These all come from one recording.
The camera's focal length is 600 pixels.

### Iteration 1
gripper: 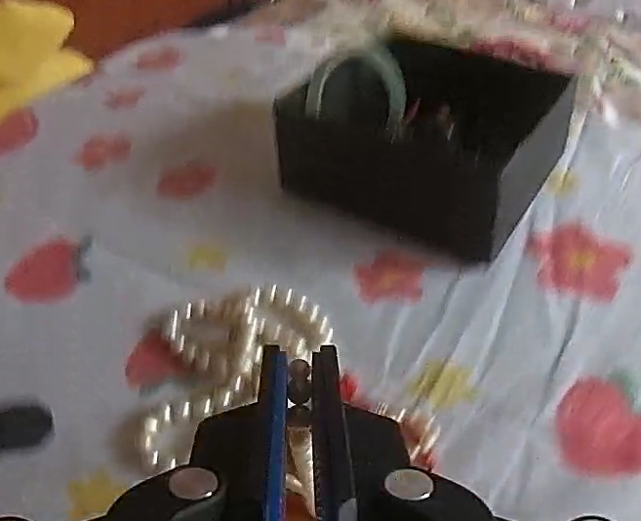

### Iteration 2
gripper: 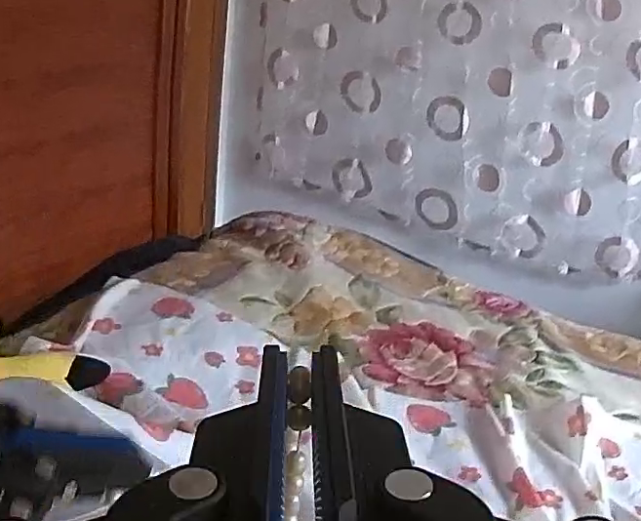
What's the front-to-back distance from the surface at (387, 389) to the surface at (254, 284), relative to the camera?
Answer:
8.7 inches
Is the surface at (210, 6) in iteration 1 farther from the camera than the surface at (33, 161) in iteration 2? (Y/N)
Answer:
Y
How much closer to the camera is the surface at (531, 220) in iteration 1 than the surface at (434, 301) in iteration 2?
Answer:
39.1 inches
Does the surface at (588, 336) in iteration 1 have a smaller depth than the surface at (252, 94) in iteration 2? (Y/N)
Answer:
Y
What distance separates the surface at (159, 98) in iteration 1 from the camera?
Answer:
17.4 inches
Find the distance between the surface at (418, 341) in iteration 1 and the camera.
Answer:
10.0 inches
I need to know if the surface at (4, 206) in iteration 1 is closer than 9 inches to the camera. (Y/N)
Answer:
N
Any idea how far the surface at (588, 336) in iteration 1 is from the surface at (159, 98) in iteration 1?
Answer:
13.8 inches
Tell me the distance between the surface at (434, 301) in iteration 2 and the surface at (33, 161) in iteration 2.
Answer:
34.4 inches
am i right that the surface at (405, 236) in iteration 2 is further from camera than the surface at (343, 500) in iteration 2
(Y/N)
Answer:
Y
